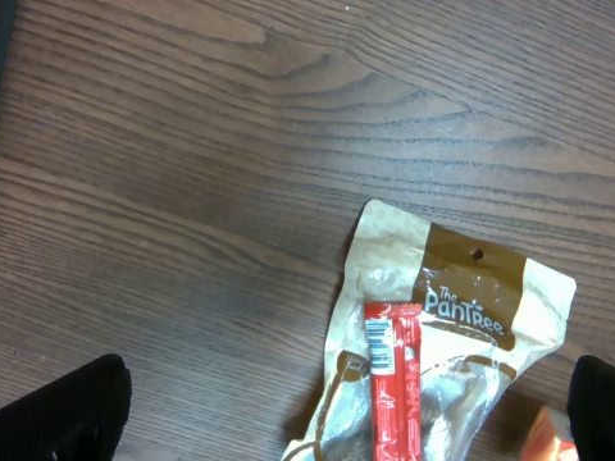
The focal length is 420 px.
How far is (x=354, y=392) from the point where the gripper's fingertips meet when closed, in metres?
0.187

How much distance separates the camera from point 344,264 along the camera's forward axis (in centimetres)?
26.9

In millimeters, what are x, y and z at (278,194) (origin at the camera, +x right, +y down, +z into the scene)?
(-17, -23, 263)

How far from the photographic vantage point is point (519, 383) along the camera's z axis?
0.914 ft

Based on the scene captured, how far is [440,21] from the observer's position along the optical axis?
0.800 feet

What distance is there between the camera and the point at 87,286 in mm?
276

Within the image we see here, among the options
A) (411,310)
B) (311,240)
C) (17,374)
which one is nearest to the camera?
(411,310)

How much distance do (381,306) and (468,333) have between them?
0.055 m

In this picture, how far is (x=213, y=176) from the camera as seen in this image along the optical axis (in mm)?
262

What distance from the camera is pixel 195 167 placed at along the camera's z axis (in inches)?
10.30

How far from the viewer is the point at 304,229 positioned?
26.6 centimetres

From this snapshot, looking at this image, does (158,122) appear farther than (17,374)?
No

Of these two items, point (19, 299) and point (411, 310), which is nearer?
point (411, 310)

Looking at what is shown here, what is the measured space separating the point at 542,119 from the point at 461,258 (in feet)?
0.334

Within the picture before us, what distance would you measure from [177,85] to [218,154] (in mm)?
46

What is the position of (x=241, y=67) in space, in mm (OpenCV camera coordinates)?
(-39, -97, 251)

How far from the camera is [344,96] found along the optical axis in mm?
252

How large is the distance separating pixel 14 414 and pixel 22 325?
0.832ft

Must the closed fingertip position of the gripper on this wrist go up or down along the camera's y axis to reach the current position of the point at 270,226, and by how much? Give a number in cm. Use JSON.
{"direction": "up", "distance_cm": 3.7}

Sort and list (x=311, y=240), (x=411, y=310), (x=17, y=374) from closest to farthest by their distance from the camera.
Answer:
(x=411, y=310) < (x=311, y=240) < (x=17, y=374)

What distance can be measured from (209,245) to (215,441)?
0.138 metres

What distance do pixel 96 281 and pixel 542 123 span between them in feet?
0.985

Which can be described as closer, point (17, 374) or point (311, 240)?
point (311, 240)

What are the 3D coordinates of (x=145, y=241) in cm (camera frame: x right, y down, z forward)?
(-10.1, 0.7, 27.0)

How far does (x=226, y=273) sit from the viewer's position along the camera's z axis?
272 mm

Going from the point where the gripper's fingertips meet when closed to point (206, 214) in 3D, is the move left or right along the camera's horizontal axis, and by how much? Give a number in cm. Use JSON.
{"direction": "left", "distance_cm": 6.9}

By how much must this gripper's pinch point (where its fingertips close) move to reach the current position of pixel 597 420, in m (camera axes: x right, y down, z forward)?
(0.047, 0.002, -0.022)
